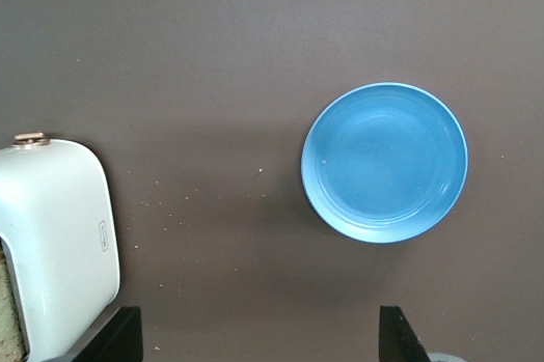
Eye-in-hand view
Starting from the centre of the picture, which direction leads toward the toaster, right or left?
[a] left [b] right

a

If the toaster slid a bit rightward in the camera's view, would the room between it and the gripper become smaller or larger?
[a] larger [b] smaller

b

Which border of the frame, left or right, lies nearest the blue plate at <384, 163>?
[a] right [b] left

a

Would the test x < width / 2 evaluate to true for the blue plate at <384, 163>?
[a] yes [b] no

b

